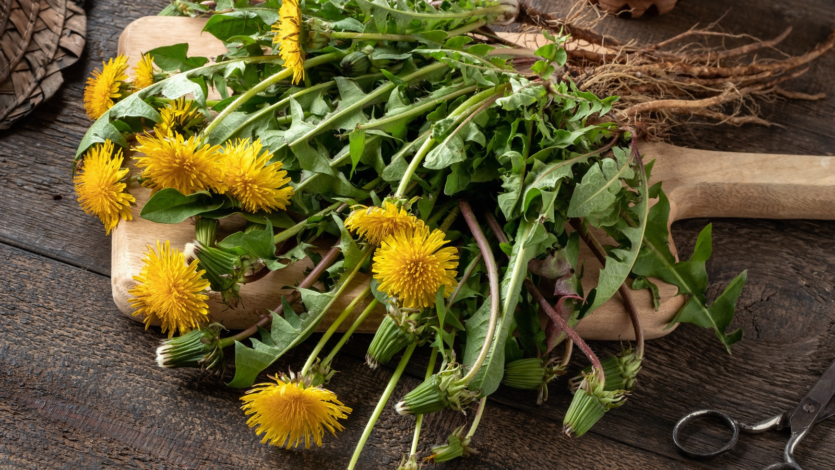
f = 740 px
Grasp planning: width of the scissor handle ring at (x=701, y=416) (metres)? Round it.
0.02

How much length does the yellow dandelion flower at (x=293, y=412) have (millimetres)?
37

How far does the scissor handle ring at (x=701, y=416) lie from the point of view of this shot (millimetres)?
303

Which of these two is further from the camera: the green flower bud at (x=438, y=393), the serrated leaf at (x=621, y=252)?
serrated leaf

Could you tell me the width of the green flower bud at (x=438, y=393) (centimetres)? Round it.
1

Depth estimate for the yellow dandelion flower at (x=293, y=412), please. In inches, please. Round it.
10

